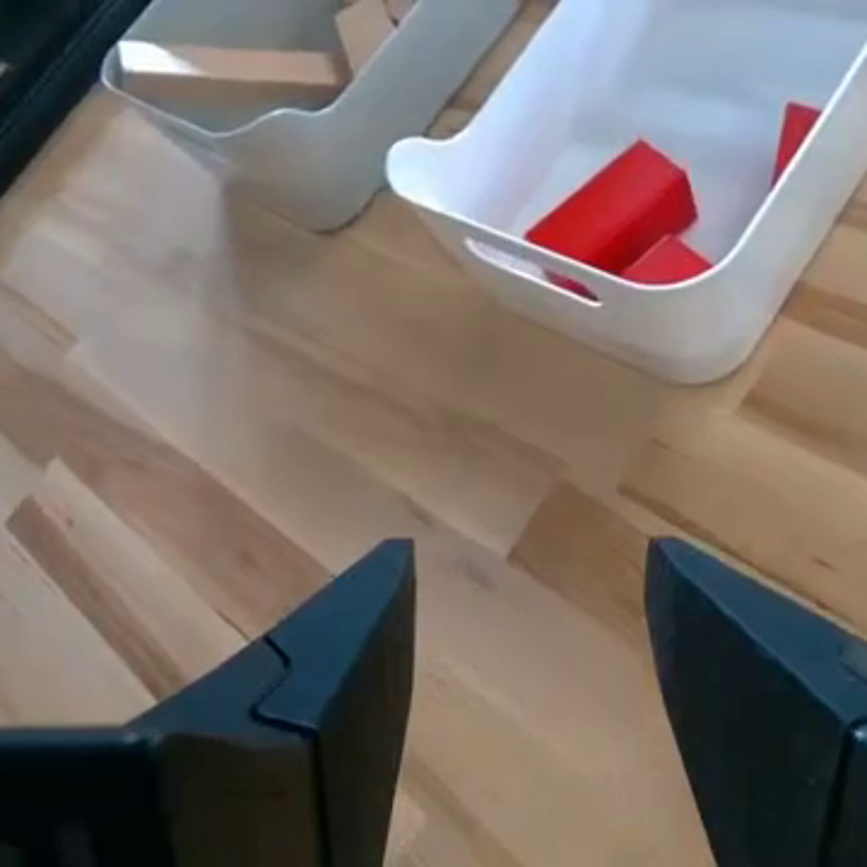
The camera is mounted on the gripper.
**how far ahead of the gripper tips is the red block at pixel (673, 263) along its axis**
19.4 cm

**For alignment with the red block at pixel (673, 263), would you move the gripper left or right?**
right

